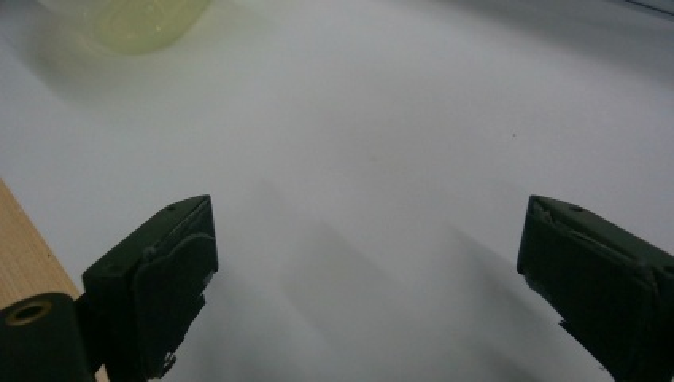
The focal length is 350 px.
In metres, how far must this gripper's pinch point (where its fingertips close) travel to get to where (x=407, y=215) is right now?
0.022

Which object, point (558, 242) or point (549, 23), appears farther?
point (549, 23)

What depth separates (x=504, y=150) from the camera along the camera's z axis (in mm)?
133

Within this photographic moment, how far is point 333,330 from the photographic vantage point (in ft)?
0.368

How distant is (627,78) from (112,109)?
233 mm

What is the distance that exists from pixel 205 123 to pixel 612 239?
0.152 metres

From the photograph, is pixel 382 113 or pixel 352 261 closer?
pixel 352 261

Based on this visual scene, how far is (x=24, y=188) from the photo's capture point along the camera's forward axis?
15.6 cm

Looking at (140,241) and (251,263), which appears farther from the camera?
(251,263)

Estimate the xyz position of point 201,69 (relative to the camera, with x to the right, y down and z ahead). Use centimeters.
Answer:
(-6.9, -6.2, 17.5)

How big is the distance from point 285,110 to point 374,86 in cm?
4.1

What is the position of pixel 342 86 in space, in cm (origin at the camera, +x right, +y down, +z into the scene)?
(0.3, -4.7, 15.8)

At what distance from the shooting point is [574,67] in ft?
0.480

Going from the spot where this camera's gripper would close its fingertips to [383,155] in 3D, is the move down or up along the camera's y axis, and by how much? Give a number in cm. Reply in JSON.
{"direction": "up", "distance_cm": 2.1}

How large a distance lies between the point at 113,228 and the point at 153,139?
0.143ft

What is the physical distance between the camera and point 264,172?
143 mm

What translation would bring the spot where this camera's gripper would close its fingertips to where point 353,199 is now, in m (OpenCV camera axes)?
(-0.002, -0.003, 0.020)

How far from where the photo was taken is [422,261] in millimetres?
118

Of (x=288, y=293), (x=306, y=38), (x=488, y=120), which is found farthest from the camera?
(x=306, y=38)

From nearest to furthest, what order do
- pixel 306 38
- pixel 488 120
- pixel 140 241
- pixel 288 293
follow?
pixel 140 241 → pixel 288 293 → pixel 488 120 → pixel 306 38

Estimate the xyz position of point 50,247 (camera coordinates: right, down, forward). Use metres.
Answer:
(-0.117, 0.023, 0.140)

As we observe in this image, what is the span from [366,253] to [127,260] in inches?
3.06

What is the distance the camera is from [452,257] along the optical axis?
118 millimetres

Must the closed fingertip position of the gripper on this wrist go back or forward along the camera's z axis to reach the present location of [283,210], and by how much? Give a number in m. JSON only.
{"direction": "forward", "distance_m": 0.021}

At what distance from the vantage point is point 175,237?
0.072 meters

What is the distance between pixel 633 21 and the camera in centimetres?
15.3
